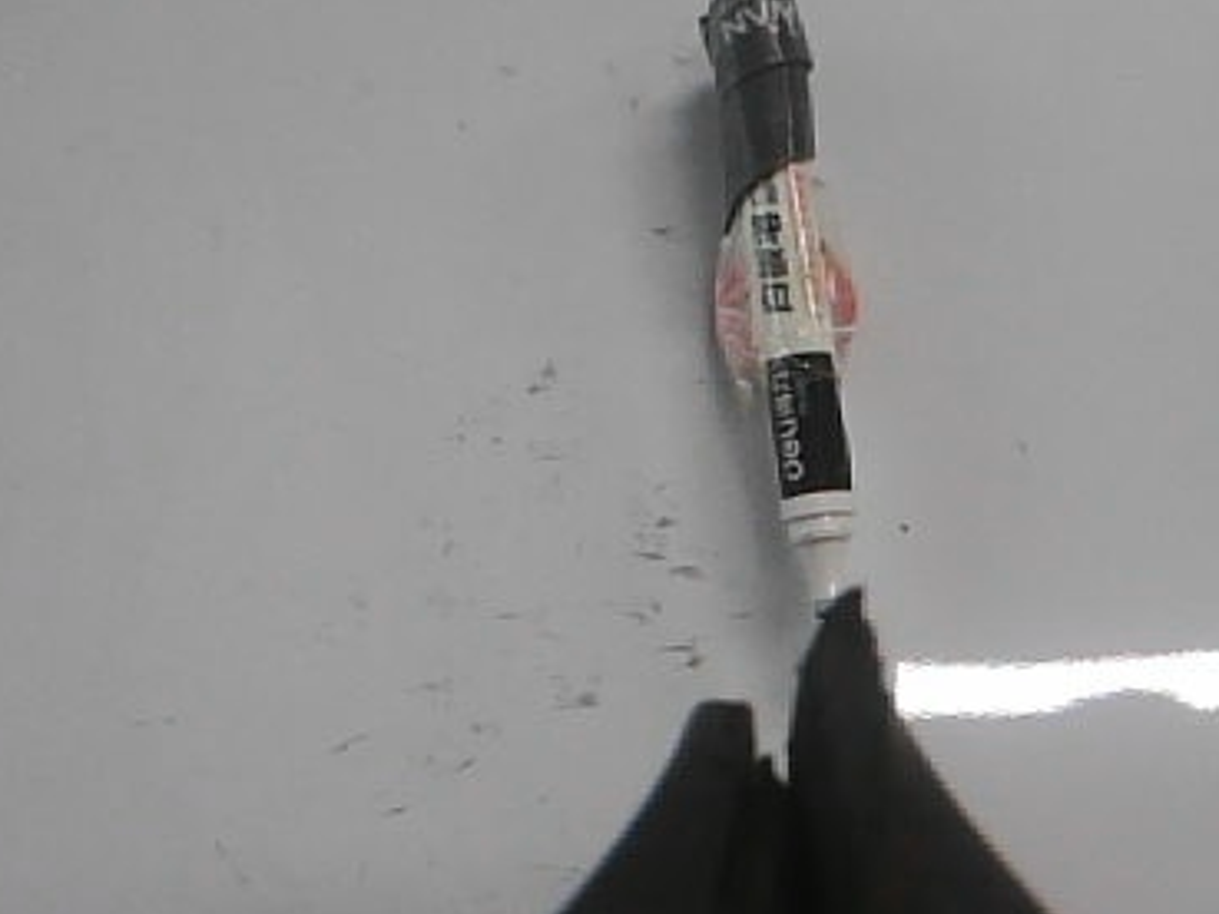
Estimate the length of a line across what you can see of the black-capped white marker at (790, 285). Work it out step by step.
True size ≈ 2.9 cm
Edge pixels: (718, 289), (854, 283)
Size in the image = sqrt((854 - 718)^2 + (289 - 283)^2) = 136 px
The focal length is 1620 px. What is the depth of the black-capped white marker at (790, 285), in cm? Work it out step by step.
Distance = focal length * true size / size in the image = 1620 * 2.9 / 136 = 34.5 cm
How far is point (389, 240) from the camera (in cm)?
34.8
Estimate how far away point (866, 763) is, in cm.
10.8
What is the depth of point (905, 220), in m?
0.352
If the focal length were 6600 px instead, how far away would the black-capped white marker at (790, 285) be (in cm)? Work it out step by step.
Distance = focal length * true size / size in the image = 6600 * 2.9 / 136 = 140.7 cm
